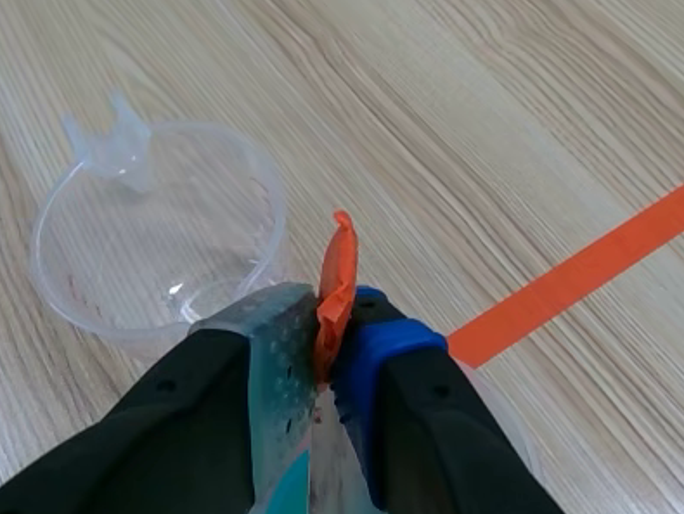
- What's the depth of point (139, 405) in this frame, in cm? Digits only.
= 8.5
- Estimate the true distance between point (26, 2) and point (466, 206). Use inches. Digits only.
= 12.6
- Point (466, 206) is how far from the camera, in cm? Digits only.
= 34.6
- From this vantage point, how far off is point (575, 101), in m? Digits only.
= 0.370
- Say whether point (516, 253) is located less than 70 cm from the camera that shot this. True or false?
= true
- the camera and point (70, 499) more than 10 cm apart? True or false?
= false
